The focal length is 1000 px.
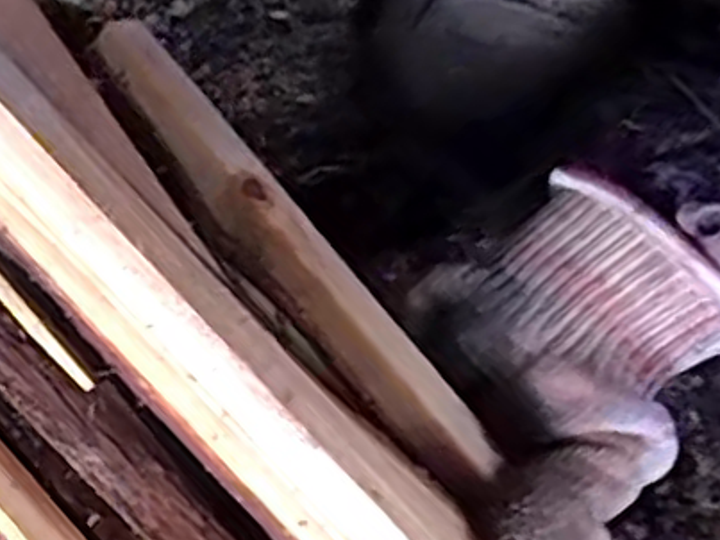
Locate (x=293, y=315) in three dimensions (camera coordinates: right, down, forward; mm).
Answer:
(-22, 14, 320)

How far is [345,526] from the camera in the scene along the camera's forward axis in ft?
0.856

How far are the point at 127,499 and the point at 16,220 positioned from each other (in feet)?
0.266

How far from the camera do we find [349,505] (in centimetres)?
25.8

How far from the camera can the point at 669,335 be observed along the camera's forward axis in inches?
12.60

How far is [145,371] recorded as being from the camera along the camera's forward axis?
26.6 cm

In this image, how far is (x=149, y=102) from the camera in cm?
31.6

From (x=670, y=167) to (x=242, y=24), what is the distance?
0.204 meters

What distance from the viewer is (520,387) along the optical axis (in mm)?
317

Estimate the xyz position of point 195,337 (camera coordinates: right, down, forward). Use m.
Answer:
(-0.042, 0.017, 0.255)

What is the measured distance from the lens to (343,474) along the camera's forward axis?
0.842ft

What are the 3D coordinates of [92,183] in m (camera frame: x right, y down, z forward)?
(-0.069, -0.023, 0.253)

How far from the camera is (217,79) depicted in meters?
0.442

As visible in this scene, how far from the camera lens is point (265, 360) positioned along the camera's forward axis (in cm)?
25.9
